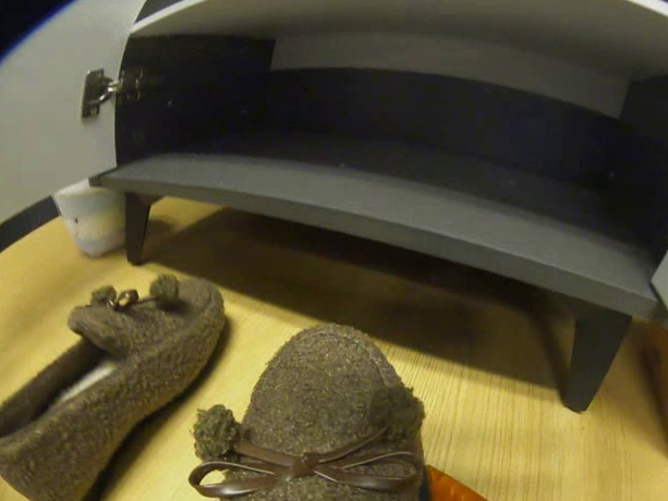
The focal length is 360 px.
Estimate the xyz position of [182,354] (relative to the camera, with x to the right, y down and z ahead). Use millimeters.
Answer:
(-91, 63, 181)

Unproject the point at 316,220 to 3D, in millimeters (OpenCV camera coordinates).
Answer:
(-11, -20, 208)

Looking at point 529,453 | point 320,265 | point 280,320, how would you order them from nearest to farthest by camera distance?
point 529,453
point 280,320
point 320,265

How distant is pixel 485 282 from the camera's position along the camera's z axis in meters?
0.306

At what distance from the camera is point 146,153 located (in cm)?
34.9

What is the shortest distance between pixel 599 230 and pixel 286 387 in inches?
9.34

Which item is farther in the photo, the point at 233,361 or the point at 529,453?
the point at 233,361

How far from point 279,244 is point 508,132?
0.300 meters

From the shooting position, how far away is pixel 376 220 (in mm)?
189

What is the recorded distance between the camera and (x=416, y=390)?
0.195 meters

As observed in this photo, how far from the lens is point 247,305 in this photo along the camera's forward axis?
0.273 metres

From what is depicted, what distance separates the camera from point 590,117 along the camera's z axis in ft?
0.954

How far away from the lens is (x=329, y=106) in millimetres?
450

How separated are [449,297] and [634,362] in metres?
0.187

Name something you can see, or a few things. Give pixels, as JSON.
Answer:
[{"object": "small white pot", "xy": [89, 218]}]

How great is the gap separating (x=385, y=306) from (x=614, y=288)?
6.92 inches

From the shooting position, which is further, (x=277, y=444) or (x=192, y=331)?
(x=192, y=331)

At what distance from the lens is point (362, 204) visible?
0.208 metres
